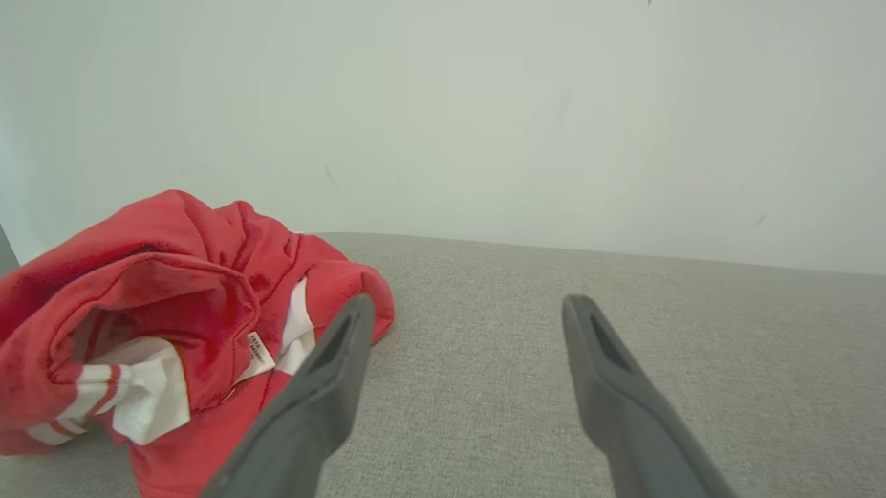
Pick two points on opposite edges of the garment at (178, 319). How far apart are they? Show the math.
Actual size ≈ 19.3 cm
Edges: (27, 454), (284, 227)
Size in the image = sqrt((284 - 27)^2 + (454 - 227)^2) = 343 px
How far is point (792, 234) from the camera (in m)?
0.593
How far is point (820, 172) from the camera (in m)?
0.555
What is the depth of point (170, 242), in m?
0.212
